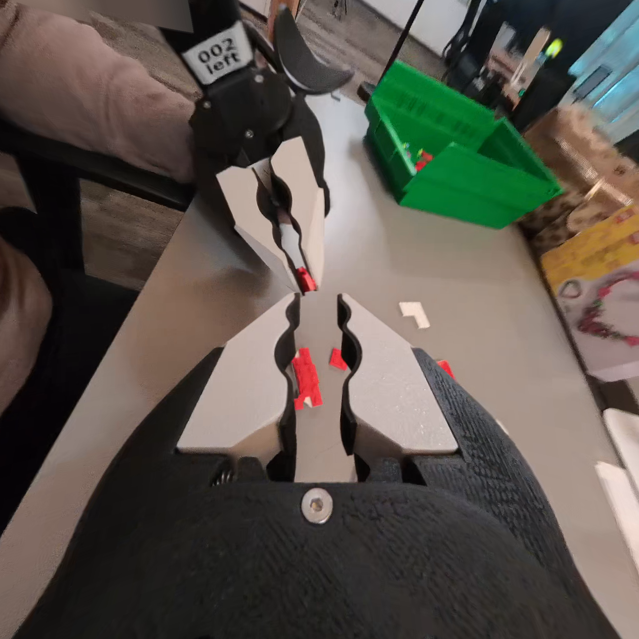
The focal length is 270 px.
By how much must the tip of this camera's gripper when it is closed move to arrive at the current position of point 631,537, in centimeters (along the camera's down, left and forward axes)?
(24.6, -33.2, 13.2)

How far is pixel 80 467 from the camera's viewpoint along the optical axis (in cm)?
14.4

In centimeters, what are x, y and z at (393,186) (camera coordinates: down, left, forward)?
(-20.9, -11.7, 42.1)

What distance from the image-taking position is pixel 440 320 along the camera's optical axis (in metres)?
0.326

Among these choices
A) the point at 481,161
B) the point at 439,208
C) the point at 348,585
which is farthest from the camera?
the point at 439,208

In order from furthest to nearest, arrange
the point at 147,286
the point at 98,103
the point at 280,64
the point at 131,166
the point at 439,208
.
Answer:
the point at 439,208, the point at 280,64, the point at 131,166, the point at 98,103, the point at 147,286

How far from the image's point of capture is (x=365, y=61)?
322.4cm

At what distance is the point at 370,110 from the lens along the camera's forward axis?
0.444m

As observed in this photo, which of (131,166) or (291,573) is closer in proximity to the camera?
(291,573)

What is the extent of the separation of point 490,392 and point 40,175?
0.556 m

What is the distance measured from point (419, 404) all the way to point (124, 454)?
7.5 centimetres

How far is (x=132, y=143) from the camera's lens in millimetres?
253

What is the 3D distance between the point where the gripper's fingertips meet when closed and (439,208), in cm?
38.3

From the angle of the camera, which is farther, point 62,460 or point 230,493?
point 62,460

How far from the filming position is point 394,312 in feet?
0.987

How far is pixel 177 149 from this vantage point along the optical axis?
0.252 m

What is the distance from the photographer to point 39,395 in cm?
23.6

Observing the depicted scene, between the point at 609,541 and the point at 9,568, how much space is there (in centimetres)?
47.1

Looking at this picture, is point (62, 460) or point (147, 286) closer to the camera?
point (62, 460)

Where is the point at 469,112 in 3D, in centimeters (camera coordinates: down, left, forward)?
(-38.7, -28.0, 50.2)

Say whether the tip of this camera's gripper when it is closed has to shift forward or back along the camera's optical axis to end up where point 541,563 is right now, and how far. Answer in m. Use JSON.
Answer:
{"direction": "back", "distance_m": 0.107}

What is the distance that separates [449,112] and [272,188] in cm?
48.9

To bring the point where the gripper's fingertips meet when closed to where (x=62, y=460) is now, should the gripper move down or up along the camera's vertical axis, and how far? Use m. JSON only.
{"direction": "down", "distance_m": 0.088}

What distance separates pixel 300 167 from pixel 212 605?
0.636 ft

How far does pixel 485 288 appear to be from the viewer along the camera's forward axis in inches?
15.92

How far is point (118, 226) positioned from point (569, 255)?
139.1 cm

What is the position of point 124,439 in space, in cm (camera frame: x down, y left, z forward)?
(7.0, 11.4, 15.7)
